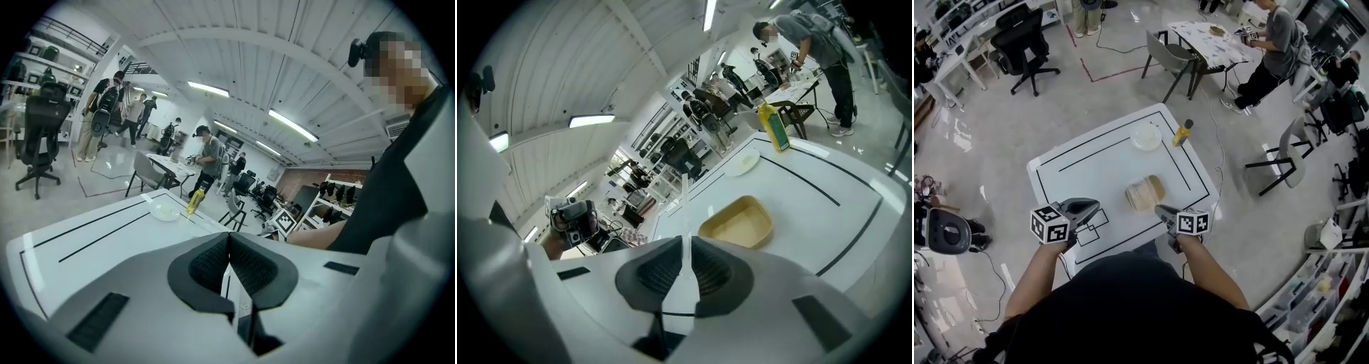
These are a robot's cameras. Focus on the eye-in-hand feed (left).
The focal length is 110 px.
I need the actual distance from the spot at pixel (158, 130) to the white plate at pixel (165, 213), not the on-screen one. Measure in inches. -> 225.9 in.
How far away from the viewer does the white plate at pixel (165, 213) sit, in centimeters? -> 47.4 cm.
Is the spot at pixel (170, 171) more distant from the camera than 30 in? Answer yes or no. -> Yes.
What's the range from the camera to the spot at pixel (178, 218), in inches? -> 19.9 in.
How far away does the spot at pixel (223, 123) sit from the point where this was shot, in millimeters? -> 4656 mm.
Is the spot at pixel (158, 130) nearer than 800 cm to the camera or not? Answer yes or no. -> Yes.
